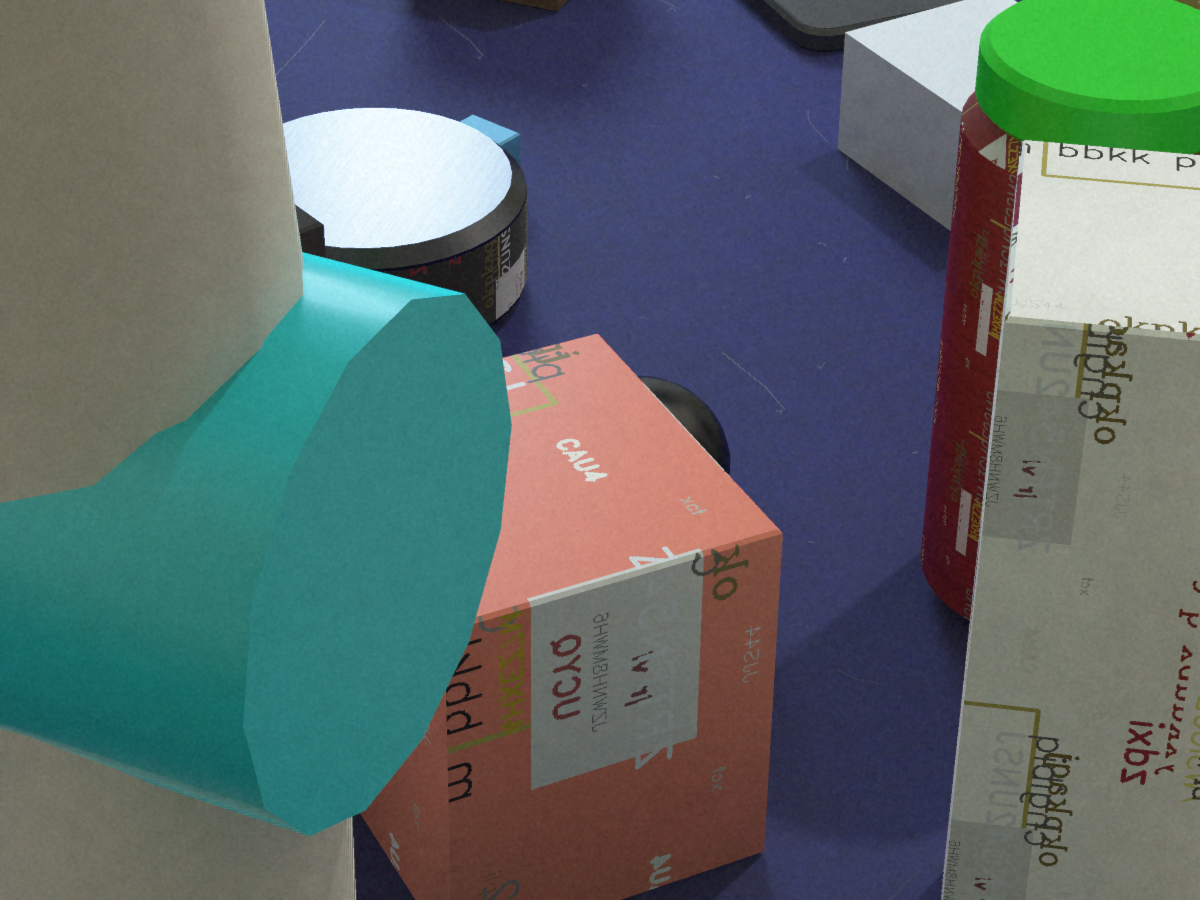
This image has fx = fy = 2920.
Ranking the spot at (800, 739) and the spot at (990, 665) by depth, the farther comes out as the spot at (800, 739).
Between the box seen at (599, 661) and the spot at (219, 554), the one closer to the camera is the spot at (219, 554).
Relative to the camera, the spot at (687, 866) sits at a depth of 0.61 meters.
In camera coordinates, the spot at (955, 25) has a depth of 0.86 meters.
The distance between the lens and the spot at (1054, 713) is 0.51 meters.
